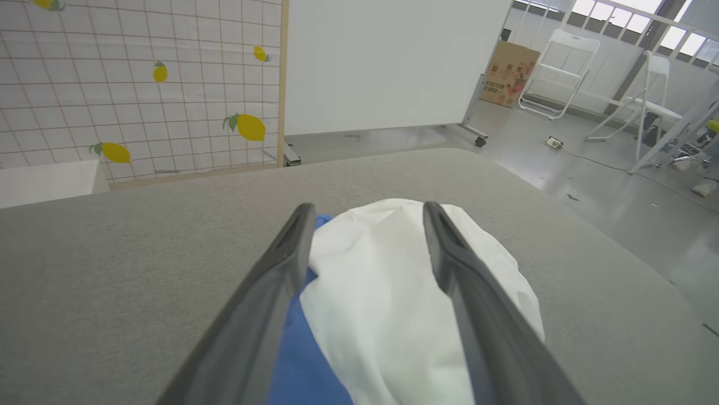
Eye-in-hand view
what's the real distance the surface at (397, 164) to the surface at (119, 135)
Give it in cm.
68.4 centimeters.
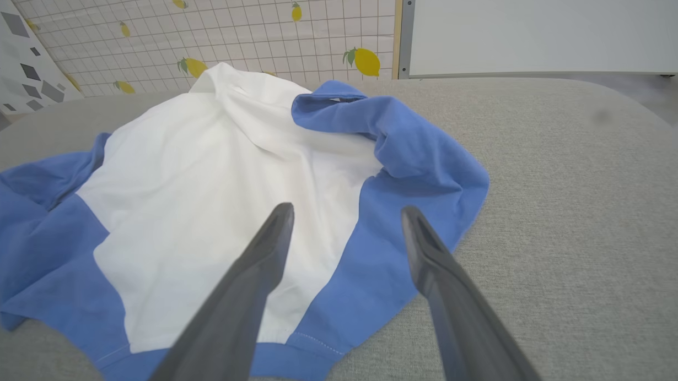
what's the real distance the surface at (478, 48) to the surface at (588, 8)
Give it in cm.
32.6 centimeters.
